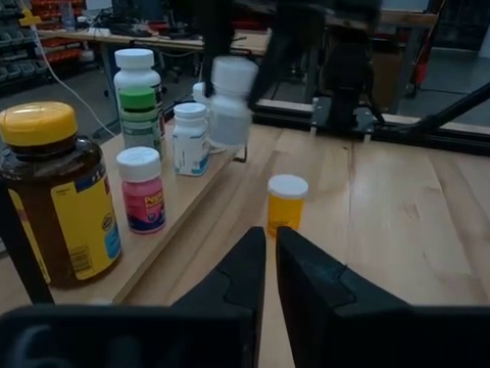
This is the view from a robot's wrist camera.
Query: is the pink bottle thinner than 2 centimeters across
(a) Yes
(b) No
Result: b
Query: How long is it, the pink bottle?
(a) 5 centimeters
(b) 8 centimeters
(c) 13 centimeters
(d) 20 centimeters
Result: b
